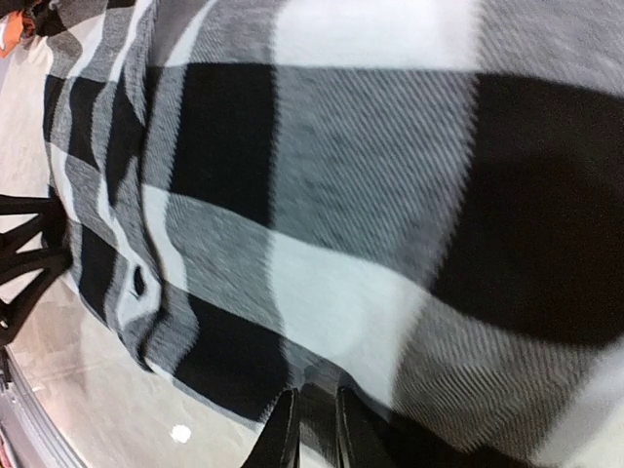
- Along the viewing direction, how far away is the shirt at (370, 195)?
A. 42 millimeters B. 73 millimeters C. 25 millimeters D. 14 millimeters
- B
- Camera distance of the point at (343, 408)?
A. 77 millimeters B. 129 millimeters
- A
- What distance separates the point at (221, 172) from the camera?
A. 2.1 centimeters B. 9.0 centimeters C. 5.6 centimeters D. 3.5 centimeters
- B
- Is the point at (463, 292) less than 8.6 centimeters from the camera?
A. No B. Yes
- B
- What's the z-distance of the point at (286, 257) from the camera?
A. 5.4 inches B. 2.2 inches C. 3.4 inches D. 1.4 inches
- C
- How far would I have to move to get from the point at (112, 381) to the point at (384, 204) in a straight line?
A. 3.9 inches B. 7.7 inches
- B
